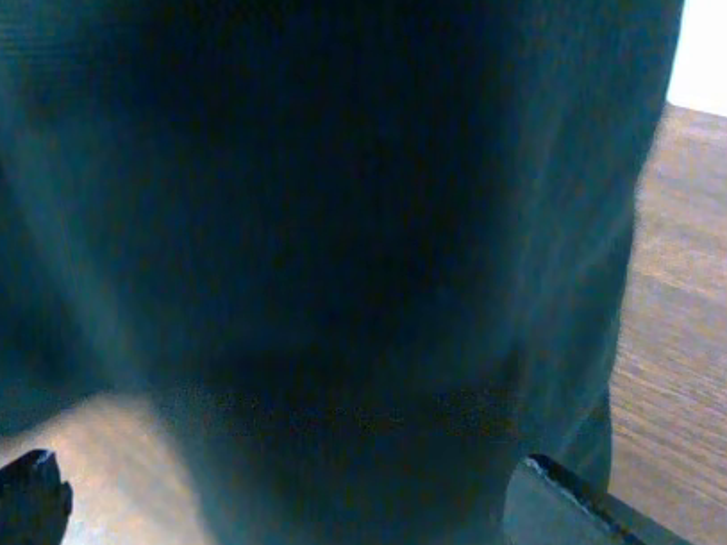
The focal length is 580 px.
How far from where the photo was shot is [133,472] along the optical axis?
1.072 feet

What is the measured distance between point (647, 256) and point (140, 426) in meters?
0.324

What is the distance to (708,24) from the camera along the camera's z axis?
0.388 m

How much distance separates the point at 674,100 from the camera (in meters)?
0.436

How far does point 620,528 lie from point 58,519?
8.1 centimetres

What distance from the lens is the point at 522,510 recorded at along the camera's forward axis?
0.094 meters

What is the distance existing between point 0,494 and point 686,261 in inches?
14.77

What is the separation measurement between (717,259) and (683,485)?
13.7cm

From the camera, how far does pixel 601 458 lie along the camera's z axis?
0.988 ft

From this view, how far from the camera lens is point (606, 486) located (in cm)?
29.5

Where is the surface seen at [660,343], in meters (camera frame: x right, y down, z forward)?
(0.158, 0.038, 0.335)

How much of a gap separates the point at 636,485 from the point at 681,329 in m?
0.092

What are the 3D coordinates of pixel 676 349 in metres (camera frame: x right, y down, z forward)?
(0.164, 0.041, 0.333)

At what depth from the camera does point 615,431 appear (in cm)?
31.0

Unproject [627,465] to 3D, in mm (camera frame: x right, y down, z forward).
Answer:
(127, 94, 300)

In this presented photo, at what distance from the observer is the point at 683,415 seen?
12.28 inches

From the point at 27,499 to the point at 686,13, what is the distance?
0.444 meters

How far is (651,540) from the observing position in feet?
0.230
